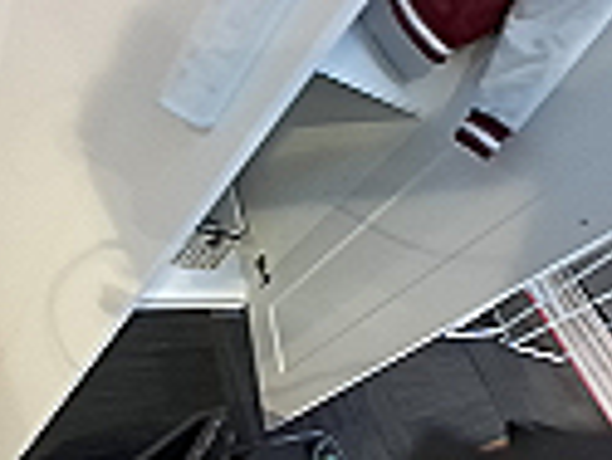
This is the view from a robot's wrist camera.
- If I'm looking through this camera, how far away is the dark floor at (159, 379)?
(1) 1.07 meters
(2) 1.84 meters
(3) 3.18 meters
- 1
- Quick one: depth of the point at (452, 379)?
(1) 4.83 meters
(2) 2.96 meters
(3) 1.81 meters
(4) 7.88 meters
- 3
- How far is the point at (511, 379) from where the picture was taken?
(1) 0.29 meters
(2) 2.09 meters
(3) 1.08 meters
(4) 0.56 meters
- 2
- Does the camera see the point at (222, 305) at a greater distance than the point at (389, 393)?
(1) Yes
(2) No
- 2
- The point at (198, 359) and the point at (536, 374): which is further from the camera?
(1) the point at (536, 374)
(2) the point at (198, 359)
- 1
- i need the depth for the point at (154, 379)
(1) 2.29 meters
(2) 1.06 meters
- 2
